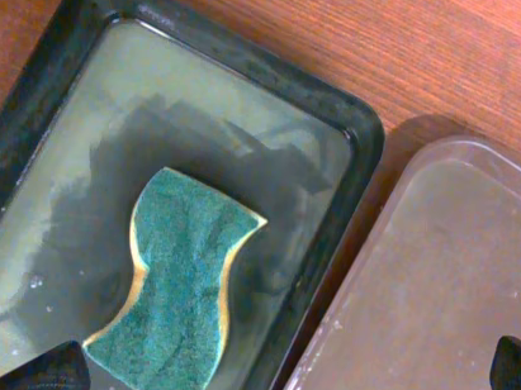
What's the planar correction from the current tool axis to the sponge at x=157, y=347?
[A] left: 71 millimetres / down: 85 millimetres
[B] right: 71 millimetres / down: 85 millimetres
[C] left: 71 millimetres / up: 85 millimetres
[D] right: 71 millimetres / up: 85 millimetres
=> [A]
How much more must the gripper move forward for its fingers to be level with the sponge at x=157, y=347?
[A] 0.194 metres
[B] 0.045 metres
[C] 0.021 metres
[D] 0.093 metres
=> [D]
